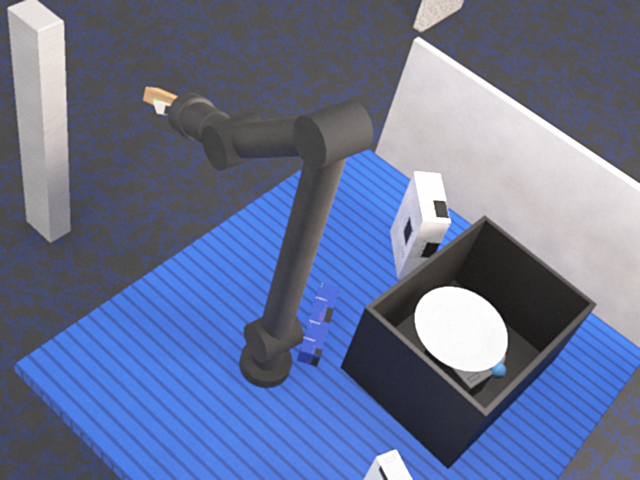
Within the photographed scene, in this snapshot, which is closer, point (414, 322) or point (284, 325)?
point (284, 325)

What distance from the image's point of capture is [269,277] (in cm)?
189.6

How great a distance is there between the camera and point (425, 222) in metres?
1.820

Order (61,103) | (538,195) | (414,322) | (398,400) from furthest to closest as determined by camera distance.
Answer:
(61,103)
(538,195)
(414,322)
(398,400)

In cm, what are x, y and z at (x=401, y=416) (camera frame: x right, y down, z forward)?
(16.4, 35.5, 170.4)

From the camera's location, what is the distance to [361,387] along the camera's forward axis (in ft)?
5.767

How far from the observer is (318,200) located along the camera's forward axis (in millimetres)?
1317

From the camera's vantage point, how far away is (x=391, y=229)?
6.730ft

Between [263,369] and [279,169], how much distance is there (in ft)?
5.426

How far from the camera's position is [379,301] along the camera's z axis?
64.25 inches

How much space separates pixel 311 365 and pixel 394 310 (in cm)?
20.8

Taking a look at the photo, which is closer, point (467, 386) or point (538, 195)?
point (467, 386)

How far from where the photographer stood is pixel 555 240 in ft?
7.374

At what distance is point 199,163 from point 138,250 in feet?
1.586

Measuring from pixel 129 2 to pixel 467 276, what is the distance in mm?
2423

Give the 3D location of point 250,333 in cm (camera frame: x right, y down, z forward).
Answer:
(-13.4, 18.0, 163.4)

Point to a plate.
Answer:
(461, 329)

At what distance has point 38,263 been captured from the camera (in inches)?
108.75
